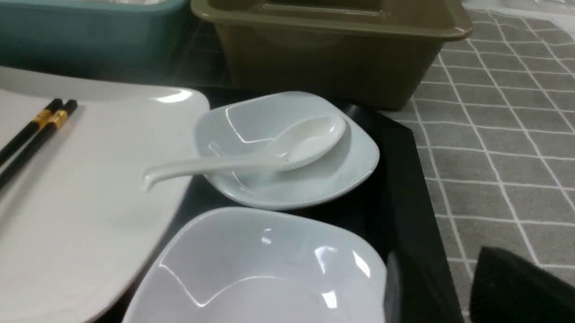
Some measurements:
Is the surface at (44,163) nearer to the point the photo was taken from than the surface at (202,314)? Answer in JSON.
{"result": false}
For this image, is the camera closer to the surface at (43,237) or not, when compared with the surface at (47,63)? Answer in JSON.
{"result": true}
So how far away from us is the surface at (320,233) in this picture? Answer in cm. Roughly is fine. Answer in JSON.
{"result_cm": 25}
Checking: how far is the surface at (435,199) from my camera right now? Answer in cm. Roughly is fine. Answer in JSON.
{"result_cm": 31}
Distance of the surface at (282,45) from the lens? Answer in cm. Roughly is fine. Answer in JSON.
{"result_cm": 34}
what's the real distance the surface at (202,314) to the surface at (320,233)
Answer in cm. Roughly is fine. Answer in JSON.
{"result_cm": 8}
